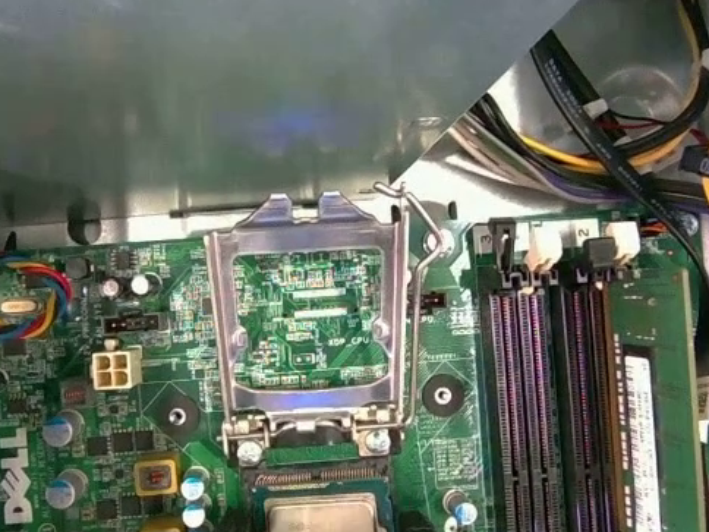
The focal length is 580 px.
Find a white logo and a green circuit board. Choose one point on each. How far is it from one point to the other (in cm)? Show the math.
White logo: at (16, 484), depth ≈ 16.1 cm
Green circuit board: at (315, 295), depth ≈ 16.5 cm
Difference across the image ≈ 9.9 cm
Depth difference = 16.5 - 16.1 = 0.4 cm
Straight-line distance = sqrt(difference across the image^2 + depth difference^2) = sqrt(9.9^2 + 0.4^2) = 9.9 cm
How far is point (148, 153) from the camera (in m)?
0.103
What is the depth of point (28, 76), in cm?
6.7
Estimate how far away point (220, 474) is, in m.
0.163
